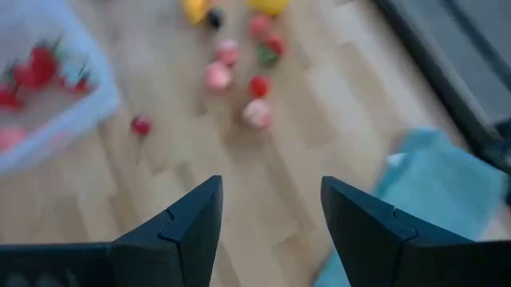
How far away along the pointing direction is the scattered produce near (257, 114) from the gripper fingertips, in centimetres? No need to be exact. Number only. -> 19
